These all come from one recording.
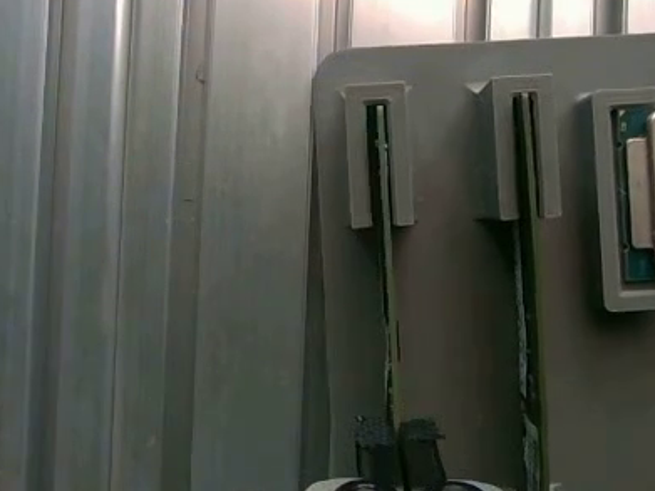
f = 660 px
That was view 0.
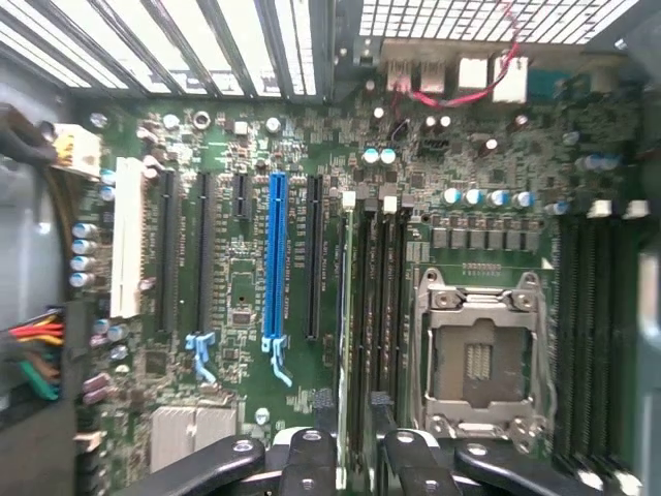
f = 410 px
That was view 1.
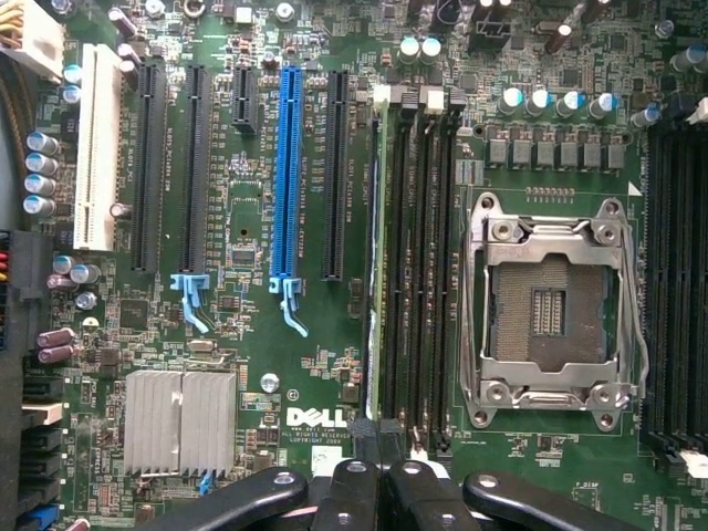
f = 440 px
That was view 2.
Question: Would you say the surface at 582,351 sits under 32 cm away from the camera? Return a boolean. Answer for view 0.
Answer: True

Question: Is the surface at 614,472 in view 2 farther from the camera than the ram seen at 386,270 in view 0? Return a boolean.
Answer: True

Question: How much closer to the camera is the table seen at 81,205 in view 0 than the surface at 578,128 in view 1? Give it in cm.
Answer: 4.0 cm.

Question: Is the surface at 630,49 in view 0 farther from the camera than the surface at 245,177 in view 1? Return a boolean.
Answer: False

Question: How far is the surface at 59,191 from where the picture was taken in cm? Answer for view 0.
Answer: 19.7 cm.

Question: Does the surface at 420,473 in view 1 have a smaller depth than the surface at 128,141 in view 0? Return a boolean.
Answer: True

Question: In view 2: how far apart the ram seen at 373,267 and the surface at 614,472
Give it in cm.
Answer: 14.4 cm.

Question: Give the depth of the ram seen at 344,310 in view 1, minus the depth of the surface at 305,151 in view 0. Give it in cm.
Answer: 3.9 cm.

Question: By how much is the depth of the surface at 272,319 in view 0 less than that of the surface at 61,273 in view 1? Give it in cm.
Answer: 3.6 cm.

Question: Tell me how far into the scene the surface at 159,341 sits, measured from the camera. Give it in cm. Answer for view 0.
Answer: 19.7 cm.

